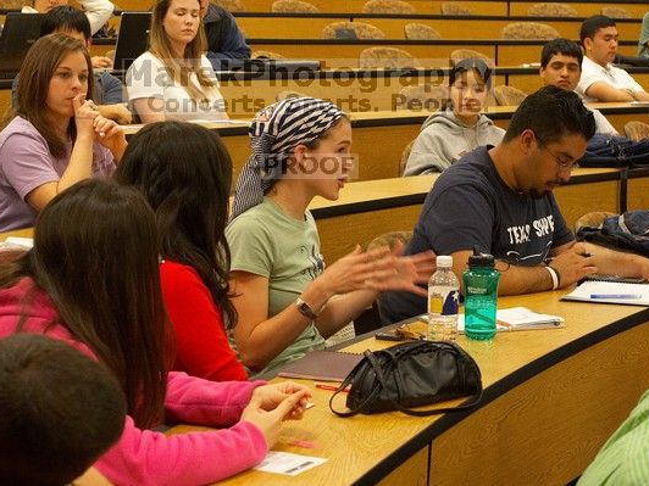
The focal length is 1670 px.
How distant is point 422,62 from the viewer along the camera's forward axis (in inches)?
466

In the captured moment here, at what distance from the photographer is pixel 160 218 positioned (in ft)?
10.9

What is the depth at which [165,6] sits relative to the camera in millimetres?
7533

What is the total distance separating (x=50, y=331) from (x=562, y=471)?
1759 mm

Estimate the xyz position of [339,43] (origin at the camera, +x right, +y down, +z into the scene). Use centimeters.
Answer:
(11, -138, 1148)

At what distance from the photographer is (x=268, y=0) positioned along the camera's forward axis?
13.2m

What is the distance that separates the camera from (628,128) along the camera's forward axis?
29.5 feet

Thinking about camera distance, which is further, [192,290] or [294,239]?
[294,239]

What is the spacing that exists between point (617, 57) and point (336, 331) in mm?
7842

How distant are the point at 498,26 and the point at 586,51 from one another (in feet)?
11.1

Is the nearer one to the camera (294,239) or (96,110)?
(294,239)

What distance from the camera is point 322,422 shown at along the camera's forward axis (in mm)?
2946

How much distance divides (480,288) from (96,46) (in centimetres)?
649

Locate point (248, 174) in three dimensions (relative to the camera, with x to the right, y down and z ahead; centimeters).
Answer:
(-19, -17, 409)

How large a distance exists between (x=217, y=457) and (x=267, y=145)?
5.56 ft

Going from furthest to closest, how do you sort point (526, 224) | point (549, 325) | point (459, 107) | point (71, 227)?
point (459, 107)
point (526, 224)
point (549, 325)
point (71, 227)

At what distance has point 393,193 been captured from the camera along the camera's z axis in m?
6.18

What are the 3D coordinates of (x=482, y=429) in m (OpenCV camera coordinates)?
(0.31, 0.37, 3.31)

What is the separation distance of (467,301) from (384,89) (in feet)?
19.5

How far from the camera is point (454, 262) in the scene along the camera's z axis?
4.34 meters

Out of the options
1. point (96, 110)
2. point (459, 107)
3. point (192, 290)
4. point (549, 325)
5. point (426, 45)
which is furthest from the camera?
point (426, 45)

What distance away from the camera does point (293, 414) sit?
9.35 feet

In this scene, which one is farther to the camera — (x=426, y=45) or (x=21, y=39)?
(x=426, y=45)
